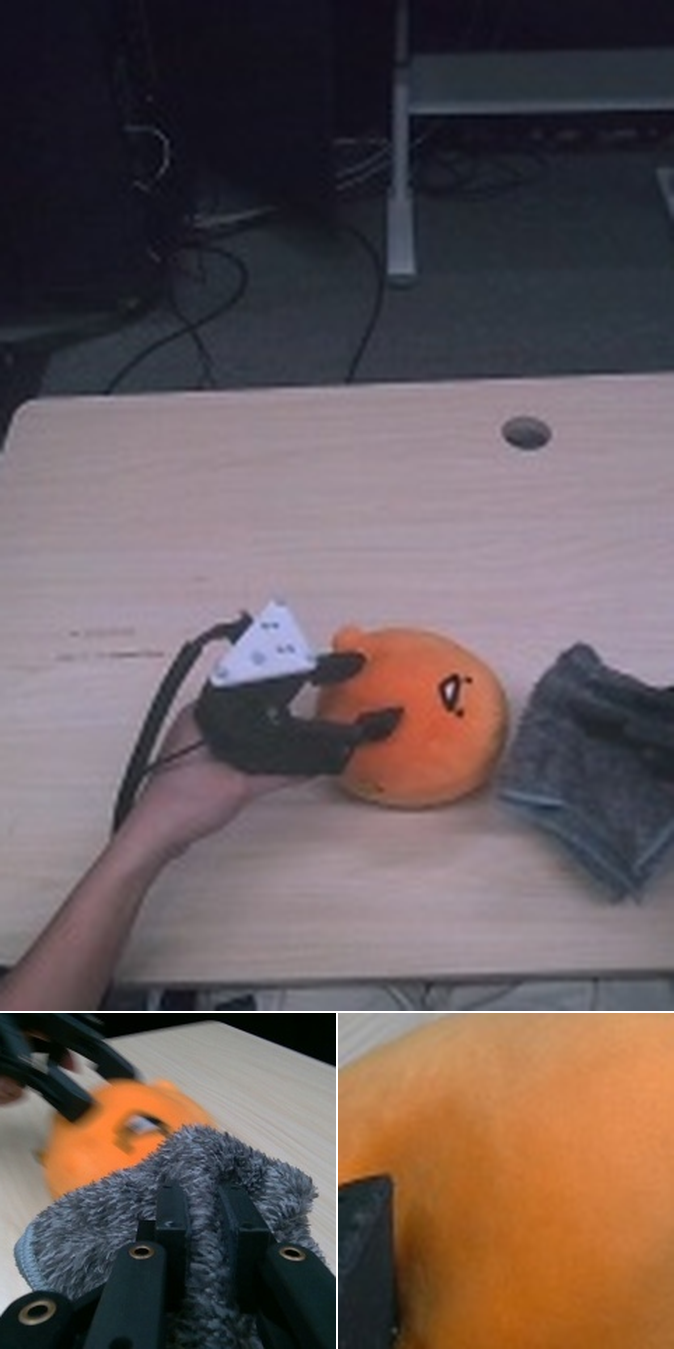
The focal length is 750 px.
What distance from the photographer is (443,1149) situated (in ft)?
0.314

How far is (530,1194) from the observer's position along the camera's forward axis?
0.090m

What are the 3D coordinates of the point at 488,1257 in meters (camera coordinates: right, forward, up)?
(-0.002, 0.092, -0.009)

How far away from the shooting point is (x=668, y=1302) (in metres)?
0.090

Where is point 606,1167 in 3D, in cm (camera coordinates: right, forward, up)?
(1.2, 9.0, 0.2)

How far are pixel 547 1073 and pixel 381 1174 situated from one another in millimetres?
25

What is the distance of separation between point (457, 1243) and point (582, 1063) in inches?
1.09

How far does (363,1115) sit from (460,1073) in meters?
0.015

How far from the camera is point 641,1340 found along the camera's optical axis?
0.294 feet

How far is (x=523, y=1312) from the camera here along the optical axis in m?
0.090

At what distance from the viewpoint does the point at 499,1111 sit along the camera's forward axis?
94mm

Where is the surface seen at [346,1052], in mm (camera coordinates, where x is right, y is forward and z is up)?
(-59, 278, 47)

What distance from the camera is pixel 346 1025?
29.0 centimetres

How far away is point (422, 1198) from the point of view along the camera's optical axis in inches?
3.81

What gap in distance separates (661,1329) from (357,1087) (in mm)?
54

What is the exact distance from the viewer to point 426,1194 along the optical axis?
0.316ft

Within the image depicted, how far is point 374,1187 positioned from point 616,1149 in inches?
1.17
